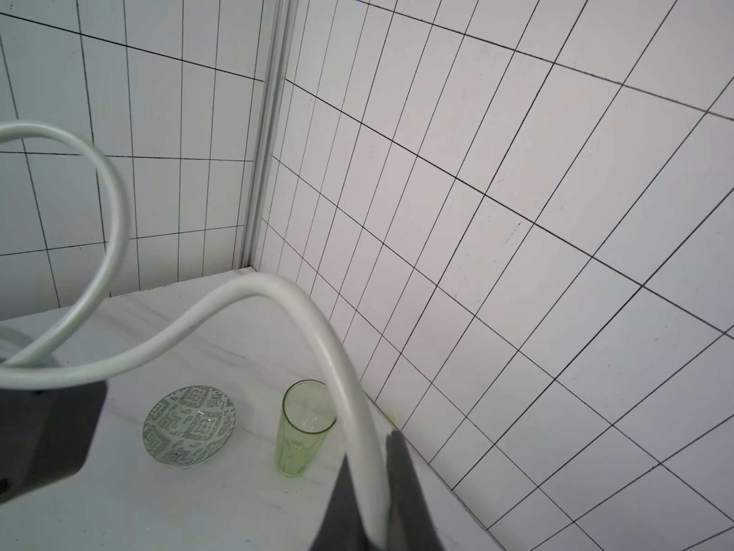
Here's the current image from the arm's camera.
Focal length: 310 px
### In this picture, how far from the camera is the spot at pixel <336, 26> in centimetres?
56.8 cm

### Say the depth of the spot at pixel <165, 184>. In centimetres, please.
64.3 cm

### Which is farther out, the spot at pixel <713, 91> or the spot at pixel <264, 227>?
the spot at pixel <264, 227>

